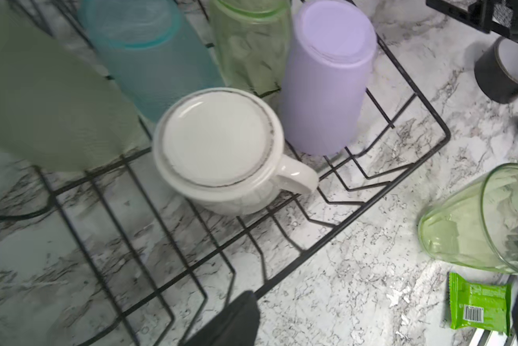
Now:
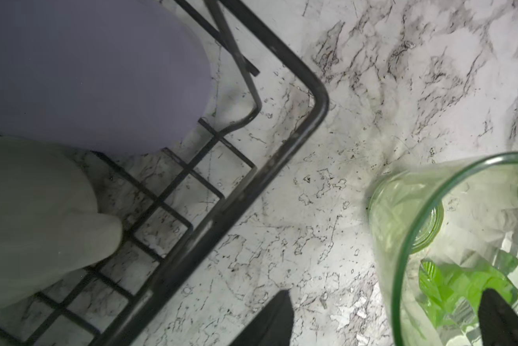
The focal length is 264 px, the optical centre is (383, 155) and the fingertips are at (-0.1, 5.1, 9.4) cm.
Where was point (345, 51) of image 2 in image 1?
[414, 133]
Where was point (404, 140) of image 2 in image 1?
[442, 189]
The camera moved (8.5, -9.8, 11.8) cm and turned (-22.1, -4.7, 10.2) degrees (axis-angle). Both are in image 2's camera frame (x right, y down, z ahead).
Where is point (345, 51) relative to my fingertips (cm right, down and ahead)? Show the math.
Match in image 1: (414, 133)
Lens distortion: small
Corrected for the turn = (414, 133) rotated by (22.1, 4.7, -10.2) degrees = (427, 12)
Shift in x = 427 - 345 = 82 px
Pixels from centre = 427 - 383 = 44 px
Depth = (focal length * move right - pixels from centre * move ahead) / shift = (264 * 8.5 - 44 * 11.8) / 82 = (2244 - 519.2) / 82 = 1724.8 / 82 = 21.0 cm
Right of the camera ≈ -3.0 cm
Down from the camera ≈ -7.8 cm
Offset = (right, down, depth) - fingertips = (-3.0, -7.8, 21.0) - (-0.1, 5.1, 9.4) = (-2.9, -12.9, 11.6) cm
Between the fingers? no
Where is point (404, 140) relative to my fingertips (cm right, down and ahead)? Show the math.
Match in image 1: (442, 189)
Lens distortion: small, but non-square pixels can throw off triangulation
Depth ≈ 21.8 cm
Right of the camera = (x - centre x) * depth / focal length = (404 - 383) * 21.8 / 264 = 1.7 cm
Down from the camera = (y - centre y) * depth / focal length = (140 - 155) * 21.8 / 264 = -1.2 cm
Offset = (right, down, depth) - fingertips = (1.7, -1.2, 21.8) - (-0.1, 5.1, 9.4) = (1.8, -6.3, 12.4) cm
Between the fingers? no
